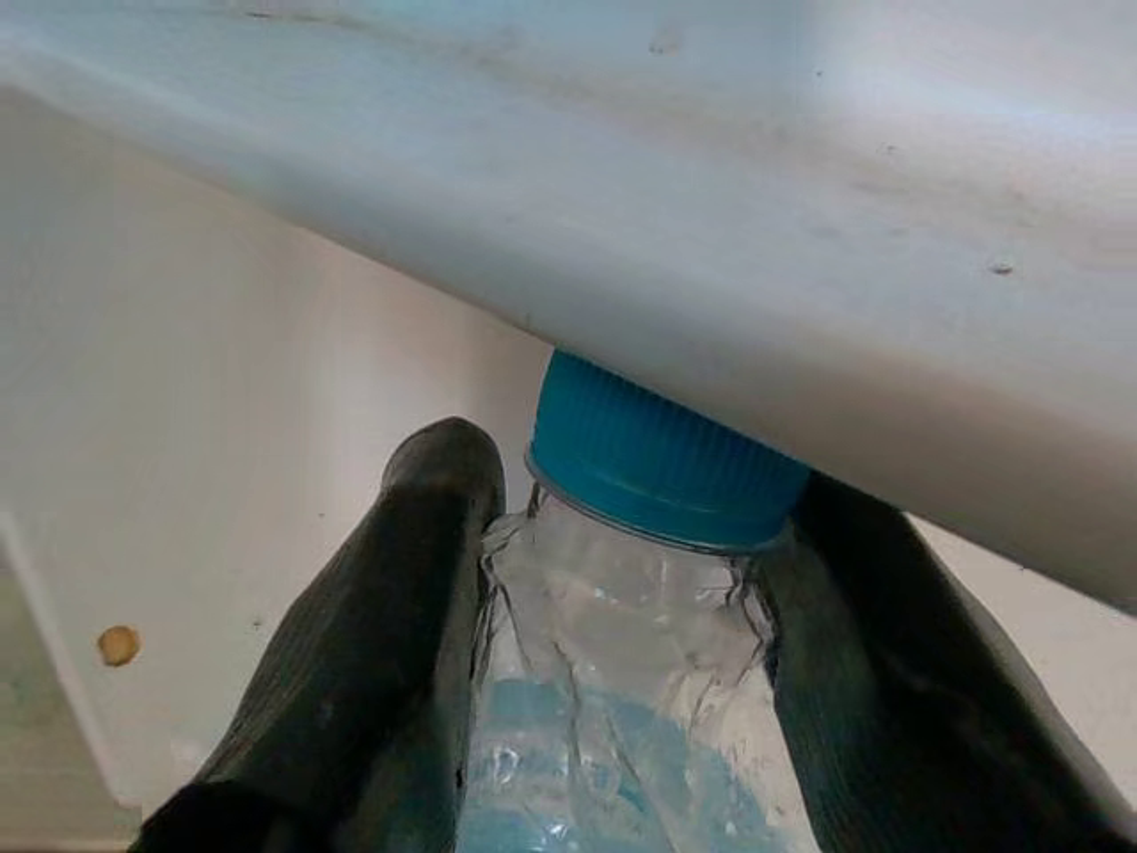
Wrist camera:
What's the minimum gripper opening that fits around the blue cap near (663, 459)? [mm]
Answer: 14 millimetres
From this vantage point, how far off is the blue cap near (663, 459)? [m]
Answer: 0.072 metres
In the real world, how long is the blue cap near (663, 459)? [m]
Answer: 0.028 metres
